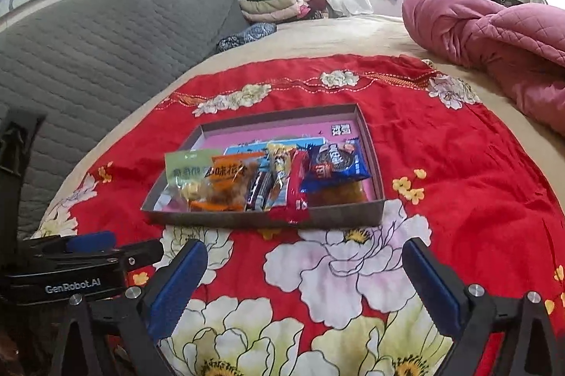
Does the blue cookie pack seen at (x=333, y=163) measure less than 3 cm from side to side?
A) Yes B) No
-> B)
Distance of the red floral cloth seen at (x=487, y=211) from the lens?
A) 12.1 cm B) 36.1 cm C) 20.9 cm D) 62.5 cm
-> C)
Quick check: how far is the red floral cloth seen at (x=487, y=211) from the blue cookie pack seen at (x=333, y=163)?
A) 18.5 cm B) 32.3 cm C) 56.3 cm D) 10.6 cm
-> A)
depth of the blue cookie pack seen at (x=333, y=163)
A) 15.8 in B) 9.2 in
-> B)
